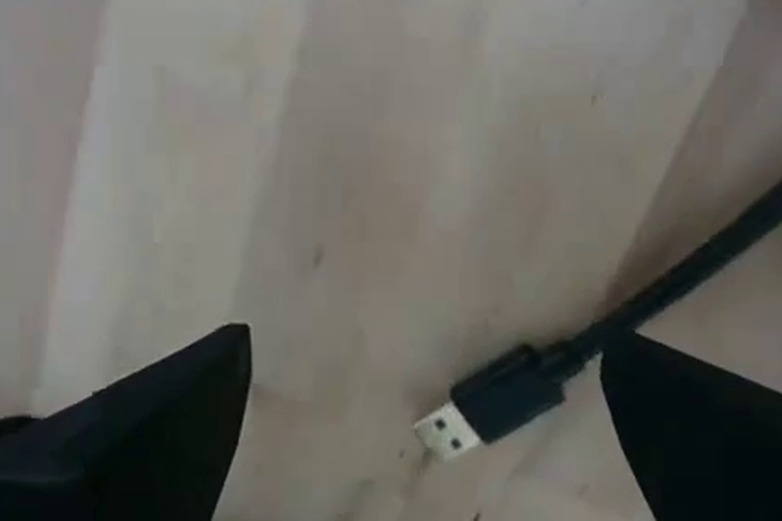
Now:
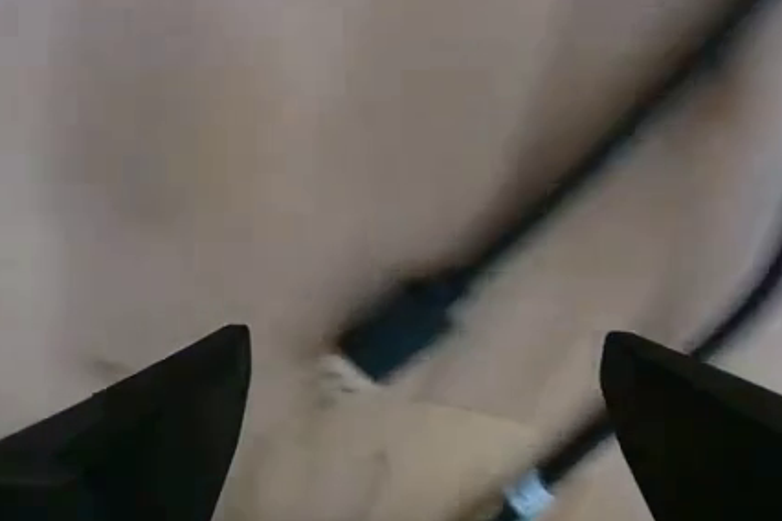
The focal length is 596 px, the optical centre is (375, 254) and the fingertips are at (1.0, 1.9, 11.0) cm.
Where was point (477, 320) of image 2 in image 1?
[587, 393]
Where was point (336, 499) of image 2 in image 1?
out of view
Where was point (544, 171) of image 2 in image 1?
[664, 256]
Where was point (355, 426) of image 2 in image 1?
[456, 484]
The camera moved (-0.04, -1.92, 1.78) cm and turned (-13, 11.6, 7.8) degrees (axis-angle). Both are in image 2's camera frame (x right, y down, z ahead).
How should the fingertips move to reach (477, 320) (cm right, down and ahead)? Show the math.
Match in image 1: (587, 393)
Lens distortion: small
Corrected for the turn = (587, 393) rotated by (13, -11.6, -7.8) degrees = (462, 232)
Shift in y = 232 − 320 = -88 px
Pixels from centre = 232 − 254 = -22 px
Depth = (focal length × move down − pixels from centre × move ahead) / shift = (596 × (-1.92) − (-22) × 1.78) / (-88) = (-1144.32 − (-39.16)) / (-88) = -1105.16 / (-88) = 12.6 cm
Right of the camera = (x − centre x) × depth / focal length = (477 − 375) × 12.6 / 596 = 2.2 cm
Down from the camera = (y − centre y) × depth / focal length = (320 − 254) × 12.6 / 596 = 1.4 cm
From the fingertips = (right, down, depth) − fingertips = (2.2, 1.4, 12.6) − (1.0, 1.9, 11.0) = (1.2, -0.5, 1.6) cm
Between the fingers? no
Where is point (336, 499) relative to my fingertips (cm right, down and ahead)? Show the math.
Match in image 1: out of view, so can't triangulate
Depth ≈ 15.3 cm
Right of the camera = (x − centre x) × depth / focal length = (336 − 375) × 15.3 / 596 = -1.0 cm
Down from the camera = (y − centre y) × depth / focal length = (499 − 254) × 15.3 / 596 = 6.3 cm
From the fingertips = (right, down, depth) − fingertips = (-1.0, 6.3, 15.3) − (1.0, 1.9, 11.0) = (-2.0, 4.4, 4.3) cm
Between the fingers? no
